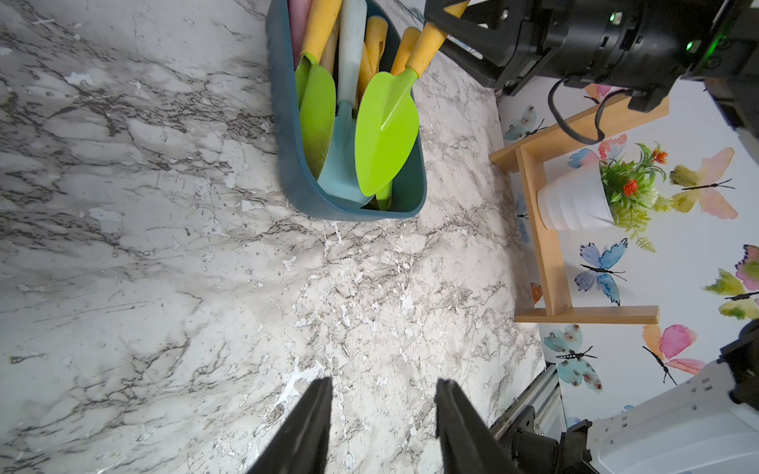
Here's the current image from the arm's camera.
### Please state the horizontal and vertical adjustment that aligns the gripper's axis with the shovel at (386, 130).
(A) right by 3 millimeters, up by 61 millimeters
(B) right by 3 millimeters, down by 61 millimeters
(A) right by 3 millimeters, up by 61 millimeters

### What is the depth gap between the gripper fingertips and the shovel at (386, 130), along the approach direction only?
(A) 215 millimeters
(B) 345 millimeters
(A) 215 millimeters

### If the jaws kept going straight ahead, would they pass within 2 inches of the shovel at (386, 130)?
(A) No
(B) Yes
(A) No

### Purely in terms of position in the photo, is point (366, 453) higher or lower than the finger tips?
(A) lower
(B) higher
(A) lower

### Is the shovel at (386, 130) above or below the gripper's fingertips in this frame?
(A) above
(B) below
(A) above

